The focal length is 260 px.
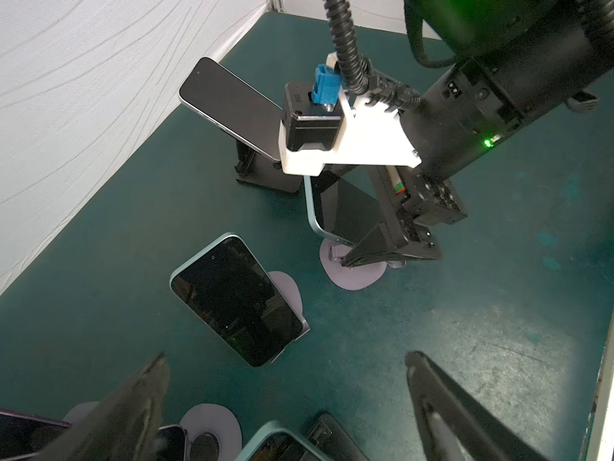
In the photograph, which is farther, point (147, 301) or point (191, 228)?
point (191, 228)

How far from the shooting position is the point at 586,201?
345 millimetres

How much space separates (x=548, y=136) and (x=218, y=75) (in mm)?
459

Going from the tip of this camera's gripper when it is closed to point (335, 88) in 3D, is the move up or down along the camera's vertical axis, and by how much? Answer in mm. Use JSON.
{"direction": "up", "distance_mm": 119}

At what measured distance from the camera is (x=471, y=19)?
0.12 metres

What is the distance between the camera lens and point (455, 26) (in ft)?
0.41

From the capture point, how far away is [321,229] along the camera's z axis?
214 mm

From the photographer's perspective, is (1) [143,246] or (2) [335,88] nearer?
(2) [335,88]

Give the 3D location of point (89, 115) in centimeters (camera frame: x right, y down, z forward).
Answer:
(-37.5, -18.4, 40.7)

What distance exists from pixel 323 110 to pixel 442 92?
85mm

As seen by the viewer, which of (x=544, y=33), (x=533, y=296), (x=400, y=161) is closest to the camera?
(x=544, y=33)

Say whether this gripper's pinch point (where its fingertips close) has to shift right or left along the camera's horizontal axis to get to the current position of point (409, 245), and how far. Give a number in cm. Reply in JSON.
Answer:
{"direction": "right", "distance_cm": 7.6}

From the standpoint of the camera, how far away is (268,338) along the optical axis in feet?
0.90

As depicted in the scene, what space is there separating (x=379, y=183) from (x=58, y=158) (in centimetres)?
51.7

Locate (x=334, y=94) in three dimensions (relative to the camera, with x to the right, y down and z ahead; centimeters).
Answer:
(1.5, -7.0, 14.1)

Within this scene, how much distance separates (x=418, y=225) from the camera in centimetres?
19.4

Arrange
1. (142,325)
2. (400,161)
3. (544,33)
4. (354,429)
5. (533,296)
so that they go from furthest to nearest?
(142,325), (533,296), (354,429), (400,161), (544,33)

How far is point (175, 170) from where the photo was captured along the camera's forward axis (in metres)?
0.46

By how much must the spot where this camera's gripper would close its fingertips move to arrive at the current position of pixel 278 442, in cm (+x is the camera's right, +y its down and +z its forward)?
(-0.8, 6.2, 5.0)

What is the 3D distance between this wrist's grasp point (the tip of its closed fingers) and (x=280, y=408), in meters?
0.24

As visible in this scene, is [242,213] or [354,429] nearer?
[354,429]

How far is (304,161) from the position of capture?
0.542ft

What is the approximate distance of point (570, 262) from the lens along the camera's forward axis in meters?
0.32

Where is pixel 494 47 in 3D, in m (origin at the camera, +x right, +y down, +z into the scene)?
(0.089, -0.082, 0.129)

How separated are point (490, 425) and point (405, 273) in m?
0.28

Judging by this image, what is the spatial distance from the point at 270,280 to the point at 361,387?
0.16m

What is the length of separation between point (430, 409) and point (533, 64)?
15.6 cm
